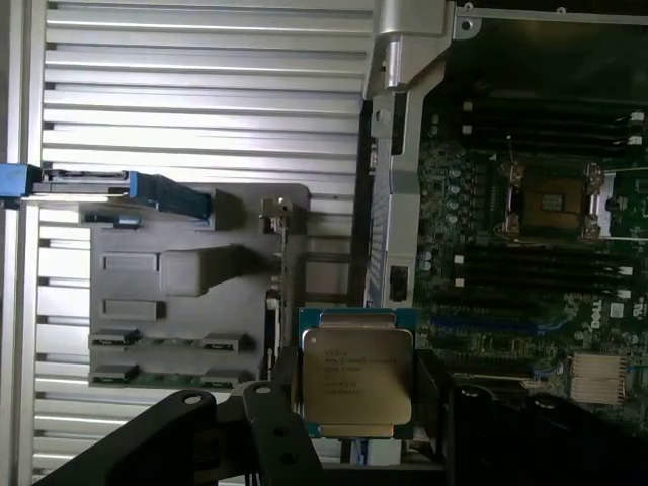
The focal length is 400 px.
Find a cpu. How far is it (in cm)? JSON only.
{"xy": [356, 374], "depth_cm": 13.6}
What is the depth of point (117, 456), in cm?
7.5
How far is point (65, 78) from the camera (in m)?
0.402
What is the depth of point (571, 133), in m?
0.360
